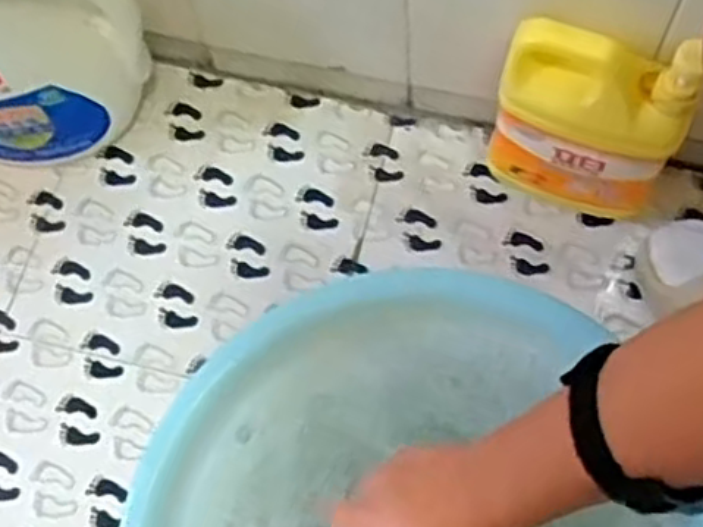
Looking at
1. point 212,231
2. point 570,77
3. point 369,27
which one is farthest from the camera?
point 212,231

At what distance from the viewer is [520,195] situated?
33.38 inches

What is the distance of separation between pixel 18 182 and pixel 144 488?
17.22 inches

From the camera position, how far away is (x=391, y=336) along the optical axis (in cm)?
57.7

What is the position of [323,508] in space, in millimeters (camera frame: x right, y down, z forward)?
(-17, 152, 565)

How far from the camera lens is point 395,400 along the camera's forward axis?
22.70 inches

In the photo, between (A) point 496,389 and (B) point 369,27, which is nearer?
(A) point 496,389

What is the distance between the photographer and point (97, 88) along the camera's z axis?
79.1 centimetres

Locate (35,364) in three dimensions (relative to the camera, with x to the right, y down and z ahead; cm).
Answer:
(-28.2, 9.1, 82.7)

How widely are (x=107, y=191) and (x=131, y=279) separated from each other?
0.310 feet

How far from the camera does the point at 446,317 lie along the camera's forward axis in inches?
22.52

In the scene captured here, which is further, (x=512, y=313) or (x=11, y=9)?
(x=11, y=9)

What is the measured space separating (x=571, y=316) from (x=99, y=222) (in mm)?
493

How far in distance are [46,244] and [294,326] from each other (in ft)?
1.275

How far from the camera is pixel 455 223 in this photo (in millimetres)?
849

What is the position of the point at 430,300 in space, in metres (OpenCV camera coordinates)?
(0.050, 0.023, 0.570)

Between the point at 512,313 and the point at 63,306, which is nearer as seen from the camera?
the point at 512,313

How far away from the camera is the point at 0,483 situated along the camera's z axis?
79.4cm

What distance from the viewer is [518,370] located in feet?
1.859

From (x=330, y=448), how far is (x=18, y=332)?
39.8 centimetres

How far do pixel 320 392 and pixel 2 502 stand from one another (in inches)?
14.52

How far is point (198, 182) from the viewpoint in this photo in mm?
874

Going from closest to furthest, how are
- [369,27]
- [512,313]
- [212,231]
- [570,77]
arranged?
[512,313] < [570,77] < [369,27] < [212,231]
